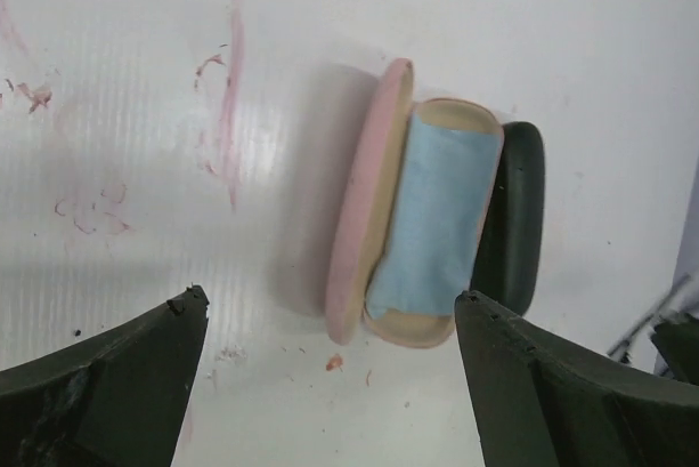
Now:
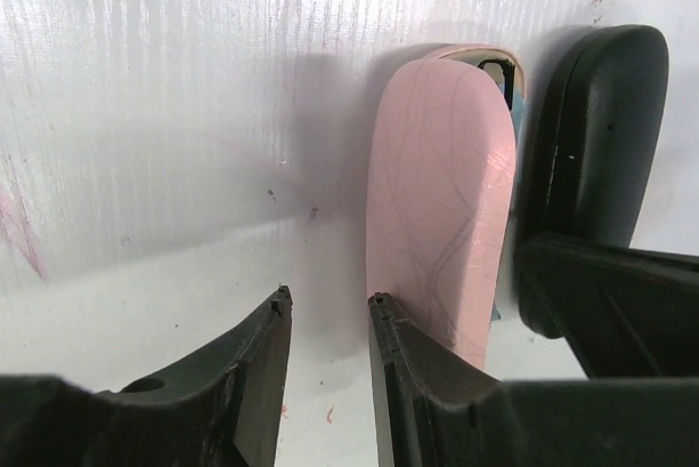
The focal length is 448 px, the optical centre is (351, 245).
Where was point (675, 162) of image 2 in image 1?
[561, 219]
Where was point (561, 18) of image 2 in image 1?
[497, 117]
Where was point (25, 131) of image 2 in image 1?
[254, 115]
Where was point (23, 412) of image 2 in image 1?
on the gripper
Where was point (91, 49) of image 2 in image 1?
[295, 80]
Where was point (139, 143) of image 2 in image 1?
[303, 135]
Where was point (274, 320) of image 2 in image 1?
on the gripper
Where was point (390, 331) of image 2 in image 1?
on the gripper
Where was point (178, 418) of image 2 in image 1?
on the gripper
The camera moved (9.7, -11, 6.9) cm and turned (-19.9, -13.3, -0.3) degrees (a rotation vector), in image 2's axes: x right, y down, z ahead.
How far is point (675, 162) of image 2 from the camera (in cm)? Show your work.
Same point in image 1: (561, 219)
Lens distortion: small
Without the rotation = (561, 219) rotated by (19.9, 13.3, 0.3) degrees = (737, 35)
Shift in y = 35 - 162 = -127 px
Pixels from centre = 35 - 245 = -210 px
Depth = (focal length · move down - pixels from centre · move ahead) / shift = (448 · (-11) - (-210) · 6.9) / (-127) = (-4928 - (-1449)) / (-127) = -3479 / (-127) = 27.4 cm
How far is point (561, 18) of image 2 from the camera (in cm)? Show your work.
Same point in image 1: (497, 117)
Lens distortion: small
Without the rotation = (497, 117) rotated by (19.9, 13.3, 0.3) degrees = (672, -111)
Shift in y = -111 - 18 = -129 px
Pixels from centre = -111 - 245 = -356 px
Depth = (focal length · move down - pixels from centre · move ahead) / shift = (448 · (-11) - (-356) · 6.9) / (-129) = (-4928 - (-2456.4)) / (-129) = -2471.6 / (-129) = 19.2 cm
